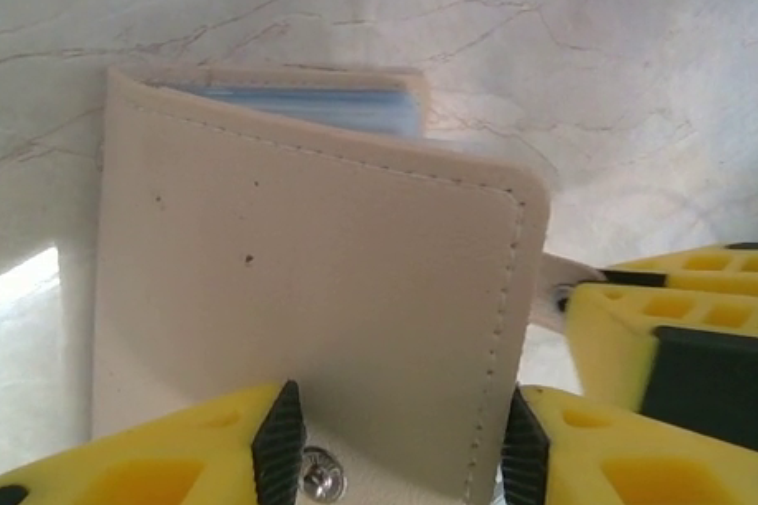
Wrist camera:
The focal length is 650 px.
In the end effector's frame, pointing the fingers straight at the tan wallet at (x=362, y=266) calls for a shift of 5 millimetres to the left and 23 millimetres up.
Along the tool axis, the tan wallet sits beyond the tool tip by 5 millimetres.
